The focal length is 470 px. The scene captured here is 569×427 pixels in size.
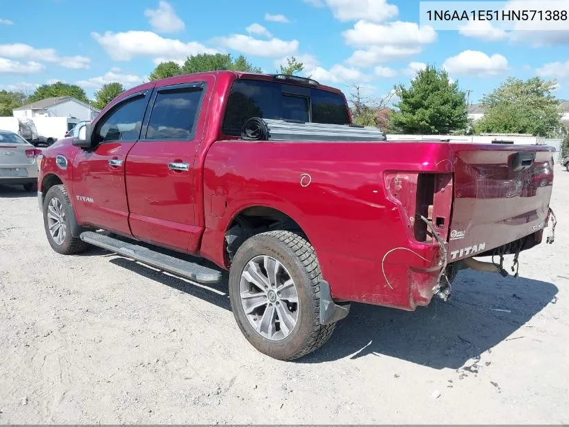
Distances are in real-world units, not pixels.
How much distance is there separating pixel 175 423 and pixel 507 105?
175 ft

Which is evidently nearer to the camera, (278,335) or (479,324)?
(278,335)

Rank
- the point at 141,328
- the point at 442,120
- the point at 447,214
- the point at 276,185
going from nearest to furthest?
1. the point at 447,214
2. the point at 276,185
3. the point at 141,328
4. the point at 442,120

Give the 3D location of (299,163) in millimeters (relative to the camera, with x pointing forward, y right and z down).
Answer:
(3198, 104, -334)

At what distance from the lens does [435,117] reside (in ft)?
115

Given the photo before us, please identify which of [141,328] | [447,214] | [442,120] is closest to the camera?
[447,214]

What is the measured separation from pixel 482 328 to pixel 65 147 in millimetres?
5154

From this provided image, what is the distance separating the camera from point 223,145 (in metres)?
3.83

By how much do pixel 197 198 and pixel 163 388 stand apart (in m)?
1.54

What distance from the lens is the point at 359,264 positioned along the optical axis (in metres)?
2.94

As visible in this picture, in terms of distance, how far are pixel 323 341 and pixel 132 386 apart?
1324 millimetres

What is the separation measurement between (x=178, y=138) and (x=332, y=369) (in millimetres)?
2394

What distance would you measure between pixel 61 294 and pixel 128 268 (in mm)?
1038

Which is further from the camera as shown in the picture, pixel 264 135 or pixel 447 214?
pixel 264 135

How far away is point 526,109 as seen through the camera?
49.5m

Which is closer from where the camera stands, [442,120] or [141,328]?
[141,328]

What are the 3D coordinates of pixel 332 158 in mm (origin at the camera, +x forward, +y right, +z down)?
(3023, 307, -347)

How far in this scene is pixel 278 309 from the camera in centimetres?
348

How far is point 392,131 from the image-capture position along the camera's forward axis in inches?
1465

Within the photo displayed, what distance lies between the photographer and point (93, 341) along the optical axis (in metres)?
3.80

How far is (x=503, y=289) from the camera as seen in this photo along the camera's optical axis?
5147 mm

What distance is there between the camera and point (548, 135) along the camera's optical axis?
1963 inches

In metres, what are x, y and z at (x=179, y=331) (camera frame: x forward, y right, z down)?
(4.01, -0.88, 1.00)
